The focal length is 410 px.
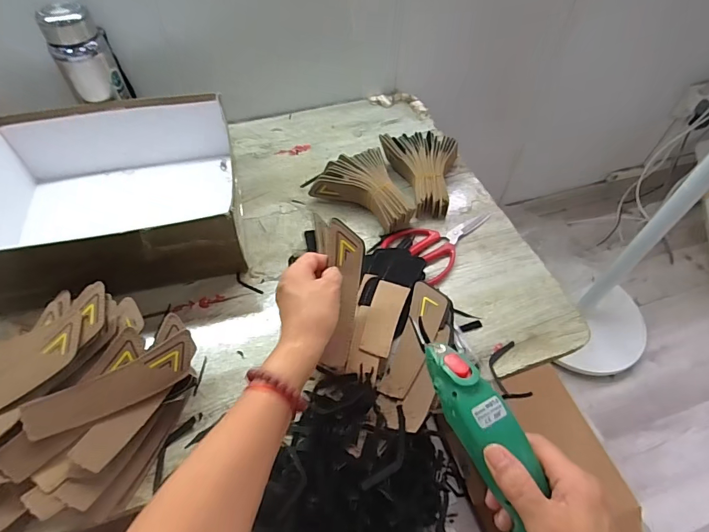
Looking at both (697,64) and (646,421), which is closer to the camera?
(646,421)

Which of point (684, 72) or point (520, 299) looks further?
point (684, 72)

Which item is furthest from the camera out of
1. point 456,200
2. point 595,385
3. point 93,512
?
point 595,385

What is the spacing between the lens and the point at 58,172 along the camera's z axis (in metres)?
0.675

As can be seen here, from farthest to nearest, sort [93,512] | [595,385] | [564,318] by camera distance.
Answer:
[595,385]
[564,318]
[93,512]

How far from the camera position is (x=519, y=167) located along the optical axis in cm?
126.8

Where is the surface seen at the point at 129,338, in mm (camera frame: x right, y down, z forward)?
(-225, 73, 408)

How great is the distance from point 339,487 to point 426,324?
20.4 centimetres

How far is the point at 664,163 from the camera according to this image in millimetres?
1259

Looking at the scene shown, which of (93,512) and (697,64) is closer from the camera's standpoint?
(93,512)

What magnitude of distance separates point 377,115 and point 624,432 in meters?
0.936

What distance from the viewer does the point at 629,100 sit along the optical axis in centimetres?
131.6

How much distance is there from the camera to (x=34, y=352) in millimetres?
403

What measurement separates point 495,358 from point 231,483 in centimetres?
33.7

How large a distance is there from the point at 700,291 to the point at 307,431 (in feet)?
4.547

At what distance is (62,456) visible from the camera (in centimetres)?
38.1

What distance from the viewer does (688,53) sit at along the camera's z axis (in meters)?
1.183

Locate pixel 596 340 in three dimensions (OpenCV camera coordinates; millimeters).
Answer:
(650, 199, 1097)

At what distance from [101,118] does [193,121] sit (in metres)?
0.142

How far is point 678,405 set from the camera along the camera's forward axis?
40.79 inches

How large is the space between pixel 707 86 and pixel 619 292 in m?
0.654

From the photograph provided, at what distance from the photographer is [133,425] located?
0.396m

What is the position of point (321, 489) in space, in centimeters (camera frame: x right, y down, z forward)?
(-3.1, 20.9, 38.2)
